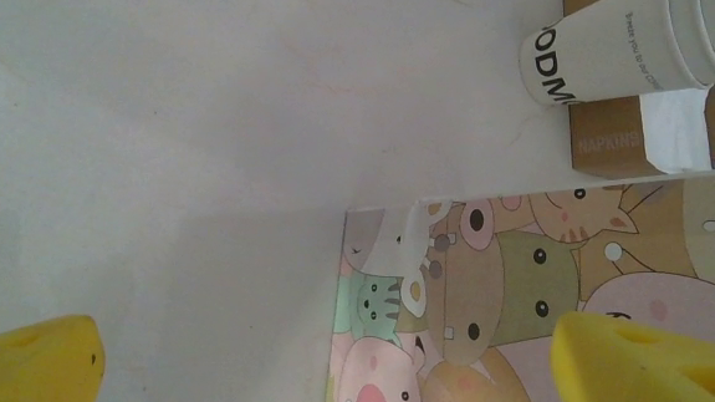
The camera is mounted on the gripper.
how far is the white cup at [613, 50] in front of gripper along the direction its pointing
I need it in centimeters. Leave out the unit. 26.1
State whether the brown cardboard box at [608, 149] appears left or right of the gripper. right
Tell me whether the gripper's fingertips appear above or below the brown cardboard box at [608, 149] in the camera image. below
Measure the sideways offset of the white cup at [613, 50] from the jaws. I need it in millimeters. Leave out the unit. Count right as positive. 198
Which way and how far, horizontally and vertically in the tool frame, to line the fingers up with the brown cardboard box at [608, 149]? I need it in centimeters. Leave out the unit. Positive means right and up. 23.3, -9.5
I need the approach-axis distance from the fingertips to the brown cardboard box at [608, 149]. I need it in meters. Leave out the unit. 0.291
